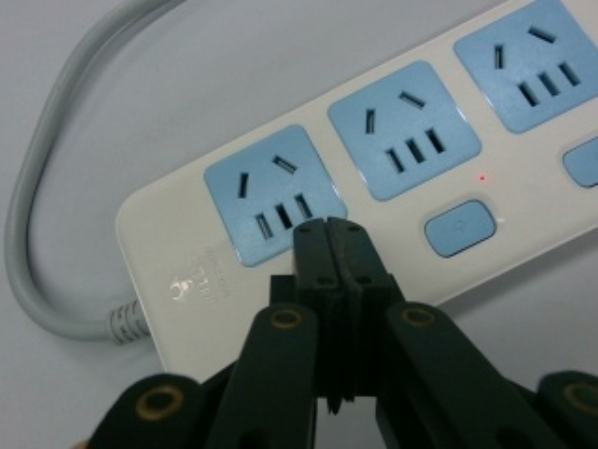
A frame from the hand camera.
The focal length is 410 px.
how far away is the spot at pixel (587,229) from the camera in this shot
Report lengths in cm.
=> around 10.7 cm
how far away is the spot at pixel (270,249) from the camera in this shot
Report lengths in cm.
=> around 11.6 cm
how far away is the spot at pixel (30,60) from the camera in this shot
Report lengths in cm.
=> around 18.1 cm
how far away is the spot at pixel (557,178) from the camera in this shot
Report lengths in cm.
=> around 11.0 cm
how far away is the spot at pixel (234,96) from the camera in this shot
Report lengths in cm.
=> around 16.3 cm
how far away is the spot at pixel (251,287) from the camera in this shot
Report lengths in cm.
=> around 11.5 cm
